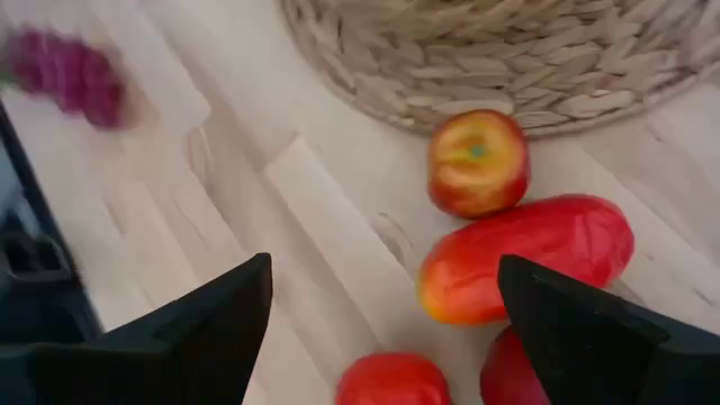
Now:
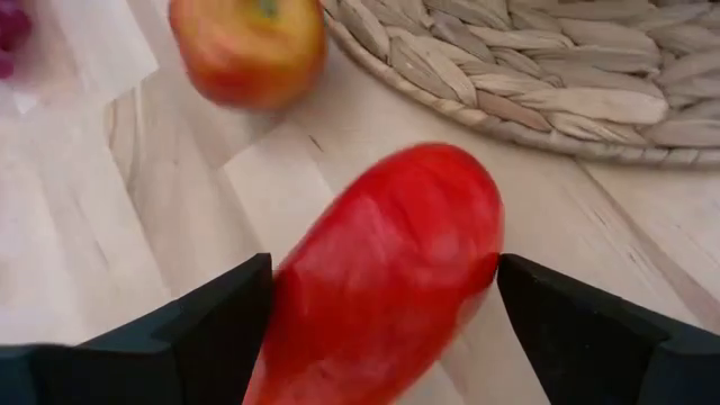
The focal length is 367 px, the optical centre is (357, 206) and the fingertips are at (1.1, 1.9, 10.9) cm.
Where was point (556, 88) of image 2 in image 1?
[451, 101]
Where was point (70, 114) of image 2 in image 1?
[159, 147]
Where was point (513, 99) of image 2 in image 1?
[429, 110]
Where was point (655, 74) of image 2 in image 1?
[507, 87]
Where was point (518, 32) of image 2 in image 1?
[430, 67]
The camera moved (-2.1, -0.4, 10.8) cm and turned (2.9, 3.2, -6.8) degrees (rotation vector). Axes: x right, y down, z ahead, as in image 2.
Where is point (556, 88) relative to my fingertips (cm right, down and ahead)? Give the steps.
Same point in image 1: (451, 101)
Lens distortion: small
Without the rotation = (451, 101) rotated by (-2.9, -3.2, 6.8) degrees = (439, 132)
Parallax in x = 439 - 556 = -117 px
Pixels from centre = 439 - 357 = 82 px
Depth = (focal length * move right - pixels from centre * move ahead) / parallax = (367 * (-2.1) - 82 * 10.8) / (-117) = (-770.7 - 885.6) / (-117) = -1656.3 / (-117) = 14.2 cm
Right of the camera = (x - centre x) * depth / focal length = (556 - 357) * 14.2 / 367 = 7.7 cm
Down from the camera = (y - centre y) * depth / focal length = (88 - 206) * 14.2 / 367 = -4.6 cm
From the fingertips = (right, down, depth) - fingertips = (7.7, -4.6, 14.2) - (1.1, 1.9, 10.9) = (6.6, -6.5, 3.3) cm
Between the fingers? no
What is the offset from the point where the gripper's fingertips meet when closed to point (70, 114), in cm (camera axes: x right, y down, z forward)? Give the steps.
Same point in image 1: (159, 147)
Lens distortion: small
Without the rotation = (159, 147) rotated by (-2.9, -3.2, 6.8) degrees = (141, 140)
Parallax in x = 141 - 70 = 71 px
Pixels from centre = 141 - 357 = -216 px
Depth = (focal length * move right - pixels from centre * move ahead) / parallax = (367 * (-2.1) - (-216) * 10.8) / 71 = (-770.7 - (-2332.8)) / 71 = 1562.1 / 71 = 22.0 cm
Right of the camera: about -17.5 cm
Down from the camera: about -5.6 cm
From the fingertips = (right, down, depth) - fingertips = (-17.5, -5.6, 22.0) - (1.1, 1.9, 10.9) = (-18.6, -7.5, 11.1) cm
Between the fingers? no
